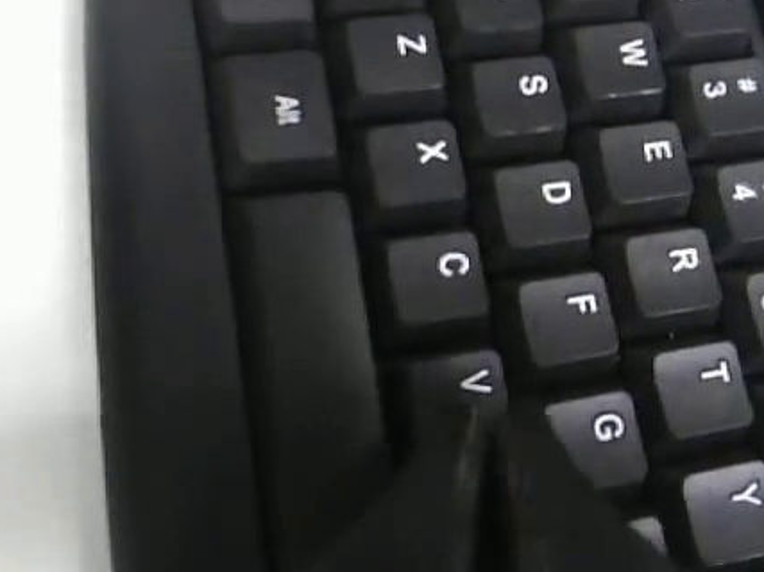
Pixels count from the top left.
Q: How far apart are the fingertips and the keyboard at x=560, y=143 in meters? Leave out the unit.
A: 0.06
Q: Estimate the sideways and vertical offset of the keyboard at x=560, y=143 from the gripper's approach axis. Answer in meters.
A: 0.01 right and 0.04 up
